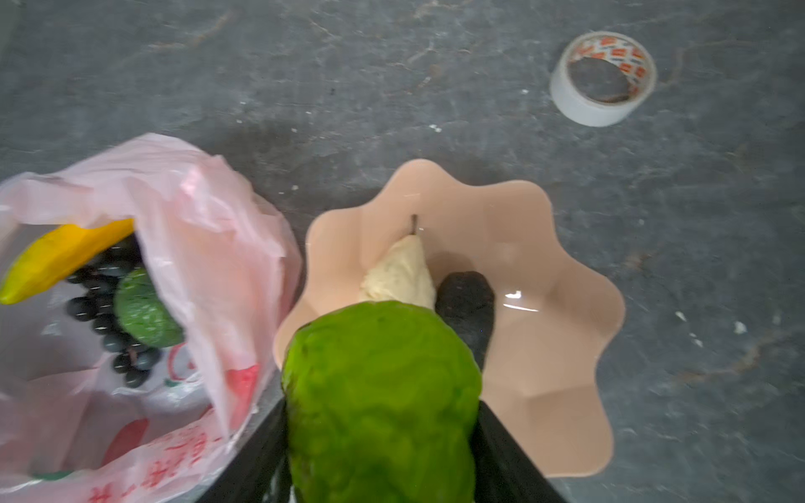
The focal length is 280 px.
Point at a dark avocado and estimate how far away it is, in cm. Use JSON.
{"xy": [466, 304], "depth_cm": 22.2}
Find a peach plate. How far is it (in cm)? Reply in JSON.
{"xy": [544, 348], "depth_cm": 23.7}
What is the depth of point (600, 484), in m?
0.23
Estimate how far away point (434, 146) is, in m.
0.32
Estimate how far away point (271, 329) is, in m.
0.21
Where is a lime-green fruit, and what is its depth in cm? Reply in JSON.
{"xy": [383, 392], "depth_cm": 7.7}
